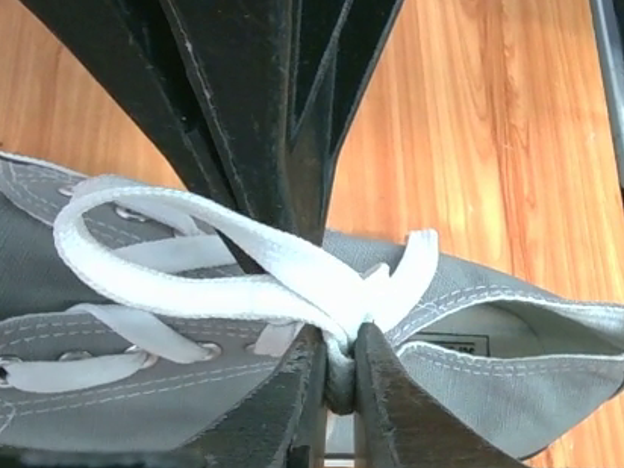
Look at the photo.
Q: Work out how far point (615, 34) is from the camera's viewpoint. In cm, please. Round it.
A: approx. 35 cm
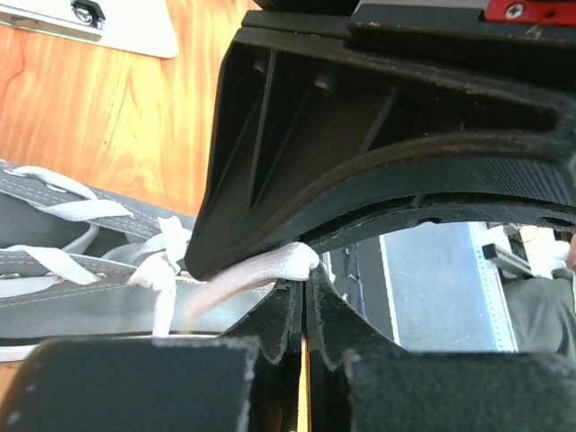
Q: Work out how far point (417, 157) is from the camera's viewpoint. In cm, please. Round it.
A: approx. 7 cm
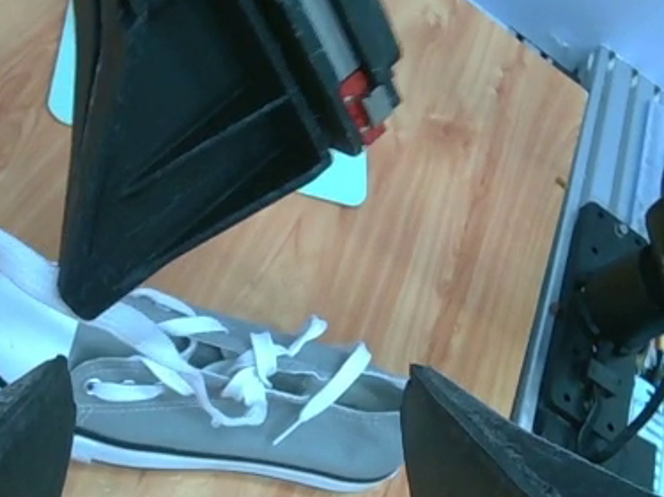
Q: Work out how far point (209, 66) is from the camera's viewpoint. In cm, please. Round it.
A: approx. 19 cm
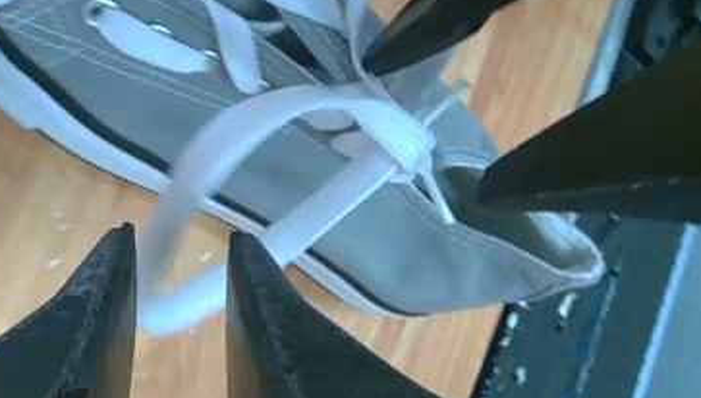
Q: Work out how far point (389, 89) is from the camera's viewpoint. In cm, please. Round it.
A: approx. 23 cm
